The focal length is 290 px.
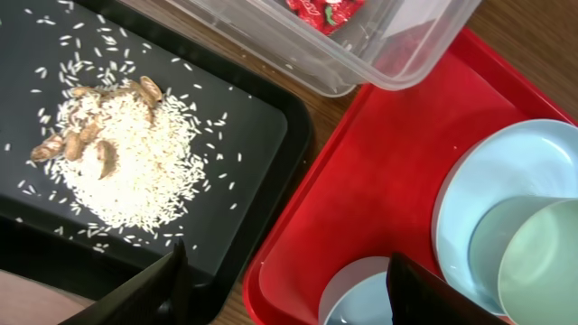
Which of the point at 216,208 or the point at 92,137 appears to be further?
the point at 216,208

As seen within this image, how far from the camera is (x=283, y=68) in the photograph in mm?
228

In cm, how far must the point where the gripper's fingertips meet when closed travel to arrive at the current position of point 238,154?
15.0

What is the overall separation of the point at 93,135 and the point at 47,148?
0.04 m

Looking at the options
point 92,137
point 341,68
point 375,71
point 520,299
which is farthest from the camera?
point 520,299

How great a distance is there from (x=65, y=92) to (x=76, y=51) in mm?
30

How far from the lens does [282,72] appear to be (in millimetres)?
229

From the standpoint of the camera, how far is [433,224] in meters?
0.27

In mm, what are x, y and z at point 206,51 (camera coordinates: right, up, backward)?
(-56, 75, -196)

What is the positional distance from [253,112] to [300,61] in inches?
2.11

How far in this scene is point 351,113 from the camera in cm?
23.2

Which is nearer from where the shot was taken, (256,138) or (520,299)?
(256,138)

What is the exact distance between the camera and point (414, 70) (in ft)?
0.46

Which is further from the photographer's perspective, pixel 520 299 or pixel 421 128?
pixel 520 299

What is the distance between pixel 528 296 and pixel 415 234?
0.434ft

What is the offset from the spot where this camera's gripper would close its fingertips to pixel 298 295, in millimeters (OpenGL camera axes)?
(9, -85, -167)

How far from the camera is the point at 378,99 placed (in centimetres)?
24.5

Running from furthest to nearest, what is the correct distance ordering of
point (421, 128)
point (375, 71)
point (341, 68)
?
point (421, 128)
point (341, 68)
point (375, 71)

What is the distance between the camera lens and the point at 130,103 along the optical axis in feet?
0.67

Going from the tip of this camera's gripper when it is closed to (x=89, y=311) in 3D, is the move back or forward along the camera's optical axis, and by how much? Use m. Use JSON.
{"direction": "back", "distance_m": 0.036}

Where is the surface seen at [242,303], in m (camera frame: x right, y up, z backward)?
(-0.042, -0.123, -0.257)

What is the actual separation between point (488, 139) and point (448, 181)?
48 millimetres

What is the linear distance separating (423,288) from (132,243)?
229mm

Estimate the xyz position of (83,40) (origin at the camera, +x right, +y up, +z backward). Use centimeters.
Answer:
(-14.6, 8.8, -20.6)

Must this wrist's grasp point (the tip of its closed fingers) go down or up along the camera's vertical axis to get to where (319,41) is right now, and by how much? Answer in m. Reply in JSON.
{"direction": "up", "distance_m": 0.088}

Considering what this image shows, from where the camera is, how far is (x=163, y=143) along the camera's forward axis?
219 millimetres

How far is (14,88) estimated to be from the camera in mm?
204
